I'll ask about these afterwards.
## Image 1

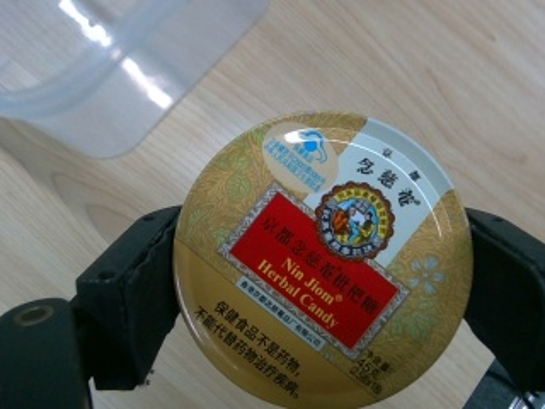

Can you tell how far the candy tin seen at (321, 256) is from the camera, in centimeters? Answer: 7.8
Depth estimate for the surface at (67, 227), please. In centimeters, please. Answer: 22.7
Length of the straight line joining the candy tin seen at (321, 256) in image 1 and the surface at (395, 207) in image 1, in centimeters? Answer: 1.9
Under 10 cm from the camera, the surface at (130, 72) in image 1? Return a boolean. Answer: False
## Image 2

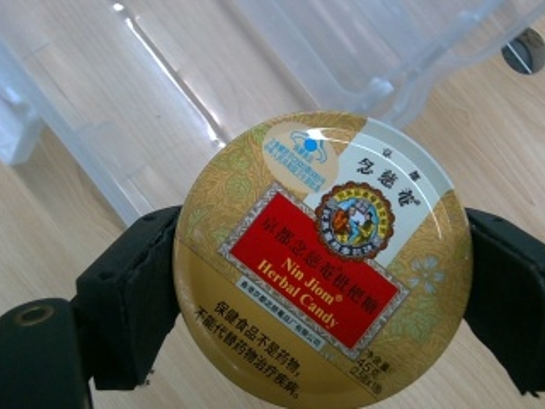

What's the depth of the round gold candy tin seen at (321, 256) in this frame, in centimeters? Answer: 7.8
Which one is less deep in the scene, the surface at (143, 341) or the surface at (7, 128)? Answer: surface at (143, 341)
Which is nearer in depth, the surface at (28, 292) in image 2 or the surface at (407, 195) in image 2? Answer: surface at (407, 195) in image 2
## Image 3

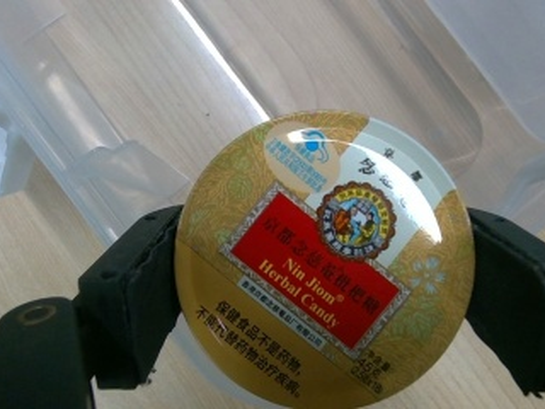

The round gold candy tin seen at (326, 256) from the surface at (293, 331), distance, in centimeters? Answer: 1.8
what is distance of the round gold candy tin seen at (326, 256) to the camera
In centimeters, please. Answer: 7.8
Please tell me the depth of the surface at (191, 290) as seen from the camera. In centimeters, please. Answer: 8.1
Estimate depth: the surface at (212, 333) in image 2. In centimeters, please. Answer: 8.0
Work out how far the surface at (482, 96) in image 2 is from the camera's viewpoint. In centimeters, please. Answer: 32.9
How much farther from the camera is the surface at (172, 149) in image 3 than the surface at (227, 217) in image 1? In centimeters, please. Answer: 13.3
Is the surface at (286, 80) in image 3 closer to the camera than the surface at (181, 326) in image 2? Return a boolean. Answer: True
